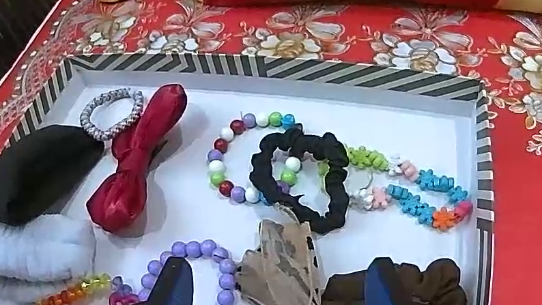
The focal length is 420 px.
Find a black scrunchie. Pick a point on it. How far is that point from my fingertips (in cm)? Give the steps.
Where the fingertips would meet: at (275, 276), depth ≈ 12.9 cm
Black scrunchie: at (293, 140), depth ≈ 25.8 cm
Ahead = object depth − fingertip depth = 25.8 − 12.9 = 12.9 cm
Right of the fingertips ≈ 1.2 cm
Down from the fingertips ≈ -4.9 cm
Distance = √(ahead² + right² + down²) = √(12.9² + 1.2² + (-4.9)²) = 13.9 cm
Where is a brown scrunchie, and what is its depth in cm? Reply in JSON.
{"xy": [437, 285], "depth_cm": 18.5}
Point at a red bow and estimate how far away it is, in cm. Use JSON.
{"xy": [118, 202], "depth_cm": 24.9}
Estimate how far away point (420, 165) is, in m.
0.253
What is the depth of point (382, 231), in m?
0.233
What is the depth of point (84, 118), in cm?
30.0
